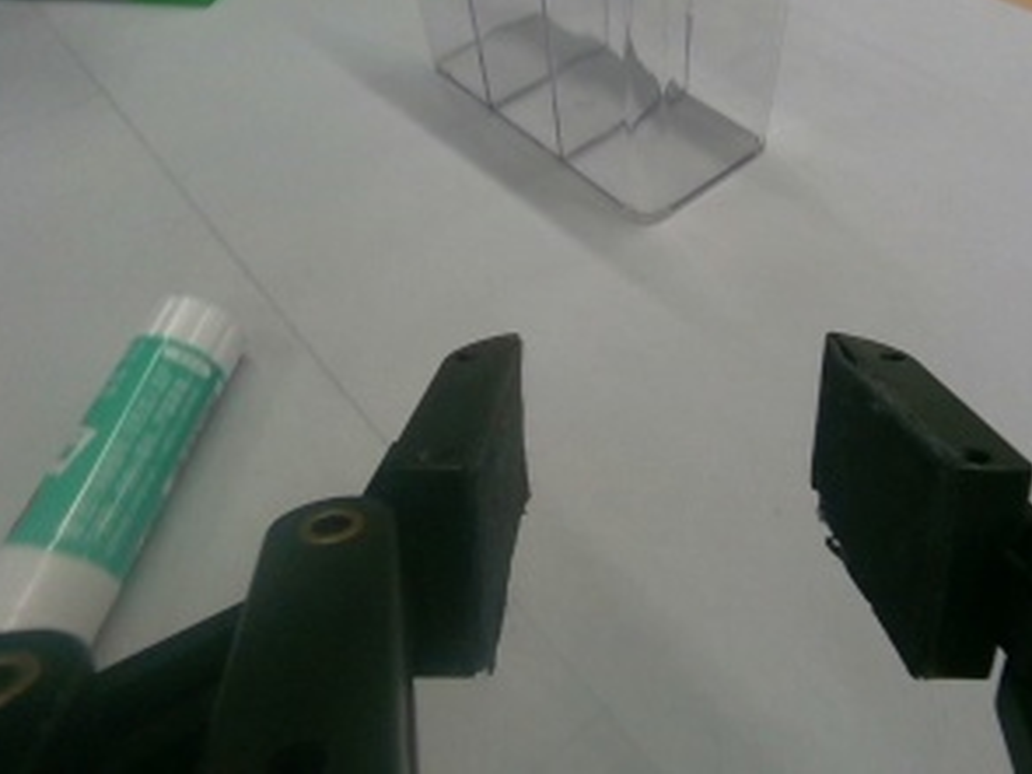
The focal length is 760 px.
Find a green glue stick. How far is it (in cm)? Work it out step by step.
Pixel: (61, 562)
Edges: (57, 462), (152, 521)
Apparent span = sqrt((152 - 57)^2 + (521 - 462)^2) = 112 px
Real span ≈ 2.4 cm
Depth = focal length * real span / apparent span = 760 * 2.4 / 112 = 16.3 cm
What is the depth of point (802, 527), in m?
0.18
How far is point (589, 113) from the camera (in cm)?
22.9
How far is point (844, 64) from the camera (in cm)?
28.8
